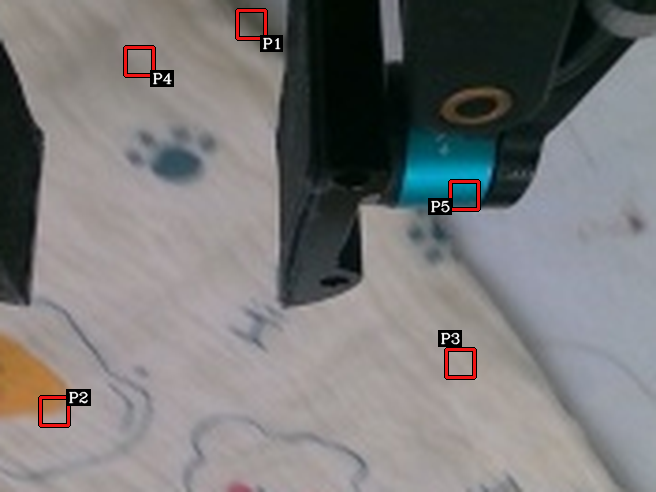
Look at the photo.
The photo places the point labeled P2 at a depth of 21.6 cm.
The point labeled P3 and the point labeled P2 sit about 11.0 cm from each other.
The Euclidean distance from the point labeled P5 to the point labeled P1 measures 8.0 cm.
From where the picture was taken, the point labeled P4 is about 15.4 cm away.
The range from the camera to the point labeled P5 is 8.3 cm.
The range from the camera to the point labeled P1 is 14.9 cm.
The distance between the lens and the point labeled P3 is 19.8 cm.
